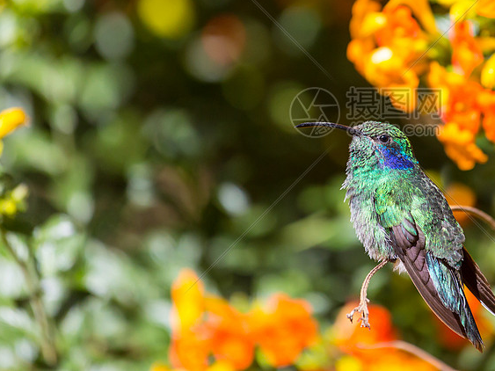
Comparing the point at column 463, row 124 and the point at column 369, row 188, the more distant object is the point at column 463, row 124.
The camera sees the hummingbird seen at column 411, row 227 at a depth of 0.40 m.
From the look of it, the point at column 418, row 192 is 0.42 m from the camera.
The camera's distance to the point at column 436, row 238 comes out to 0.40 m.
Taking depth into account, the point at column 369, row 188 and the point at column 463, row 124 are 0.11 m apart.
